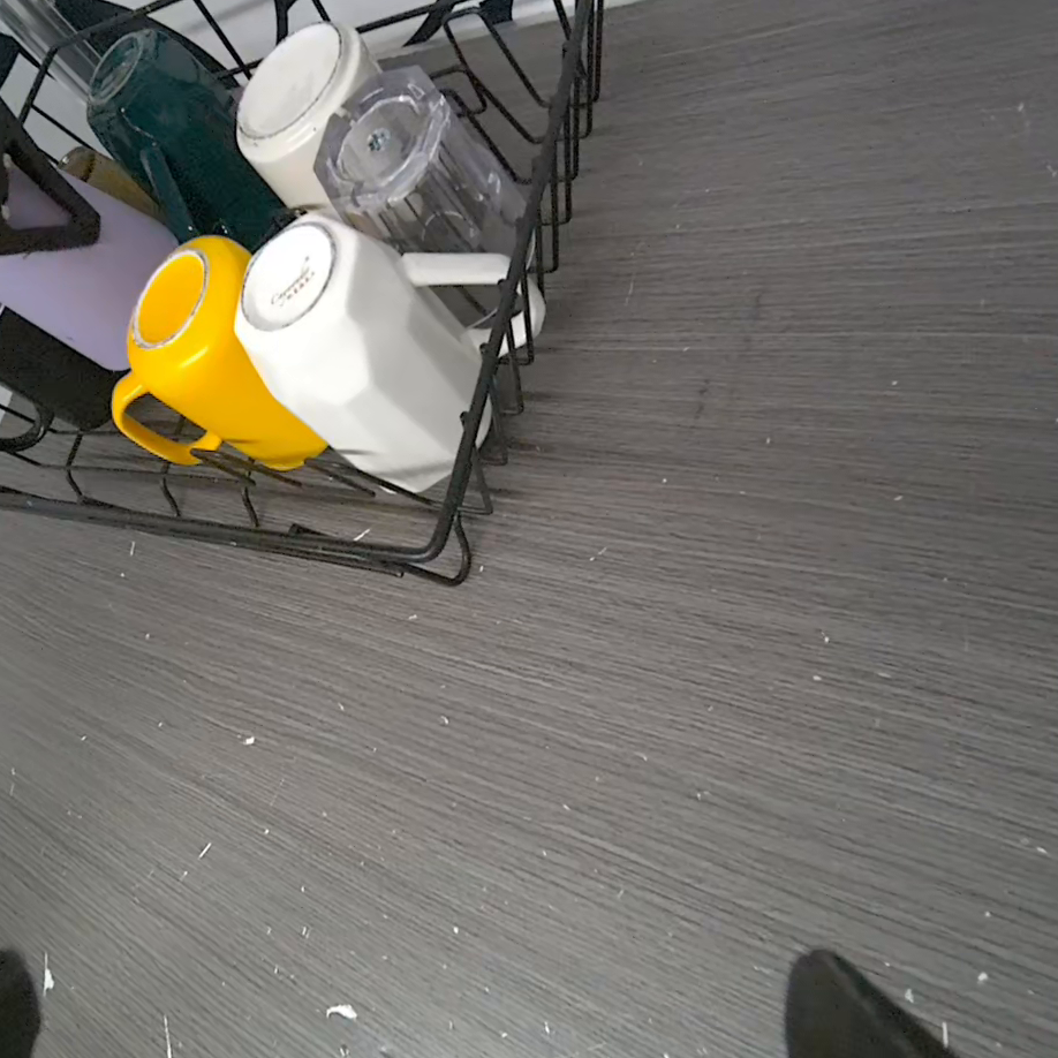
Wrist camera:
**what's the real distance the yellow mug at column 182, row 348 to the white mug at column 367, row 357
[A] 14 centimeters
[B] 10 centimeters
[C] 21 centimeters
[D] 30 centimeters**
B

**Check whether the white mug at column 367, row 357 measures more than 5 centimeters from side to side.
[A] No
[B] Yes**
B

